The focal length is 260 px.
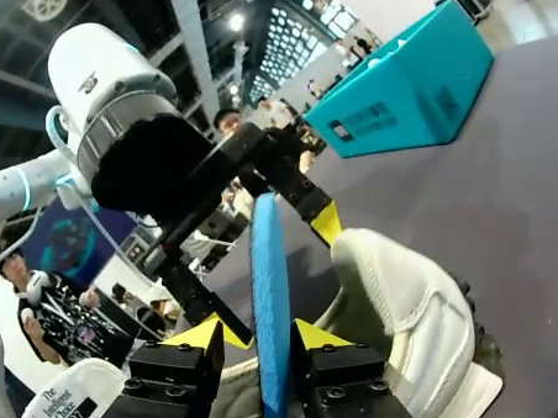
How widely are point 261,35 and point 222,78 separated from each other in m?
1.85

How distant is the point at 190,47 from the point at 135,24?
1853 millimetres

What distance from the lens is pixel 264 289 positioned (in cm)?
8.7

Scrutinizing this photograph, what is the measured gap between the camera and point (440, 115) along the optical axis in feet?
0.93

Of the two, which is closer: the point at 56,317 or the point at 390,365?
the point at 390,365

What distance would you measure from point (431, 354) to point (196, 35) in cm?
720.3

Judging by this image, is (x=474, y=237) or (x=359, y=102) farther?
(x=359, y=102)

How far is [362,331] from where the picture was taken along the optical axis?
119 millimetres

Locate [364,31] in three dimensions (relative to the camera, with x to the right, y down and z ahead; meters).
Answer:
(2.181, -4.371, 5.045)

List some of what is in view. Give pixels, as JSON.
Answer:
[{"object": "insole", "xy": [272, 257]}]

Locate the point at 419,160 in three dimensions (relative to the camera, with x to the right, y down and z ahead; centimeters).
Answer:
(20.4, -7.2, 33.5)

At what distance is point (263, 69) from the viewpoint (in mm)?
7199

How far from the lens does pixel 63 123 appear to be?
20.8 centimetres

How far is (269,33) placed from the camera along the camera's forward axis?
6.54m

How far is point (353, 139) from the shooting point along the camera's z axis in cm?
51.3

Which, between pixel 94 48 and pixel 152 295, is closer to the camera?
pixel 94 48

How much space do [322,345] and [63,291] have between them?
1.52 metres

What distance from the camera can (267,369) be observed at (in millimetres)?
80
